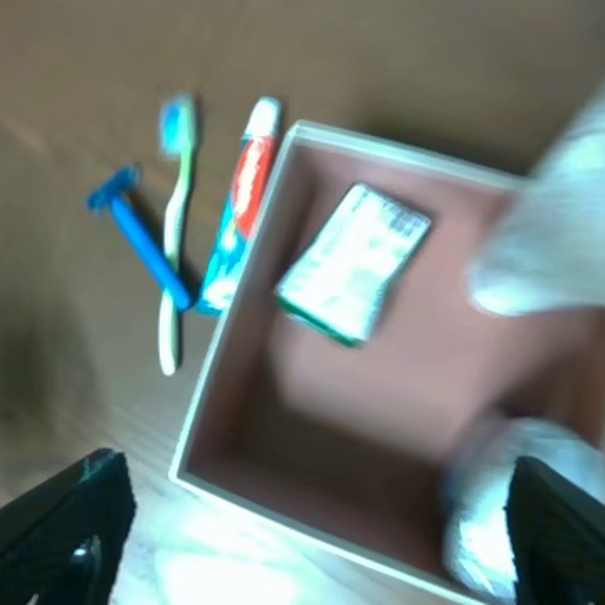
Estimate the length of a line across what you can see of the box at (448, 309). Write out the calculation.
Actual size ≈ 19.9 cm
Edges: (369, 565), (491, 170)
Apparent size = √((491 − 369)² + (565 − 170)²) = 413 px
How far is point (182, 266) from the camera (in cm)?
37.8
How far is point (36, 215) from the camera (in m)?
0.40
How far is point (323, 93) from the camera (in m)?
0.38
